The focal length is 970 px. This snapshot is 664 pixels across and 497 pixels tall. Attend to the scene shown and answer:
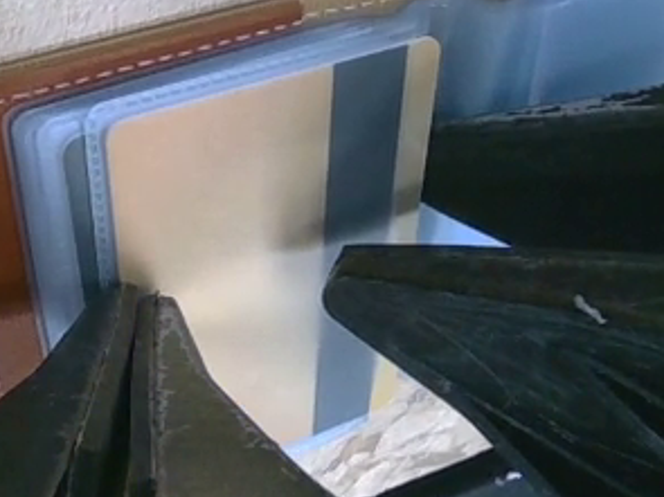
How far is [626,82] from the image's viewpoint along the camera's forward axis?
179 millimetres

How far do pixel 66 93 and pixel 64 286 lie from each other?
1.31 inches

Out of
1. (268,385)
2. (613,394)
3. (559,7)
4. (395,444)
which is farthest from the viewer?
(395,444)

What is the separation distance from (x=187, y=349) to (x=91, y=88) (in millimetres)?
39

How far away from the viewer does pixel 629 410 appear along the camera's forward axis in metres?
0.133

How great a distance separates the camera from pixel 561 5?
0.519 ft

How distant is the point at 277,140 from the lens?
147 millimetres

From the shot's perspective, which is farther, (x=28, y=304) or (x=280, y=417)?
(x=280, y=417)

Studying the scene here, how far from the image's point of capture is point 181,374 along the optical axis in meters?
0.106

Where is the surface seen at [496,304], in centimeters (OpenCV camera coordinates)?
(2.1, 0.7, 13.3)

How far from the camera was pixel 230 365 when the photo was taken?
0.175 m

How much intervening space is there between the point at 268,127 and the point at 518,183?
44 millimetres

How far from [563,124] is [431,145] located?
22 mm

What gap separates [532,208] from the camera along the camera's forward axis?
0.543 feet

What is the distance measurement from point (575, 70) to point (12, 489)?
12.7 cm

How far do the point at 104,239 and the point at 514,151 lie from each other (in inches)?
2.61

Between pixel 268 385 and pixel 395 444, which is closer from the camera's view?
pixel 268 385

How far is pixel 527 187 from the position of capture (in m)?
0.163

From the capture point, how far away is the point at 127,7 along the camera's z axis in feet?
0.413

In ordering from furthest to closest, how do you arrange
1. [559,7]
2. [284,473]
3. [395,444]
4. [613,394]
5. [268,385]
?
1. [395,444]
2. [268,385]
3. [559,7]
4. [613,394]
5. [284,473]

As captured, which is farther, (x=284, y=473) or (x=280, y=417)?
(x=280, y=417)

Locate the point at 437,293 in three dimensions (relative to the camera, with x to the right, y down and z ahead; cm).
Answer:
(1.4, 0.6, 13.8)

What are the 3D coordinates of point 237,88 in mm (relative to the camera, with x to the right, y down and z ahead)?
(-14, -23, 137)
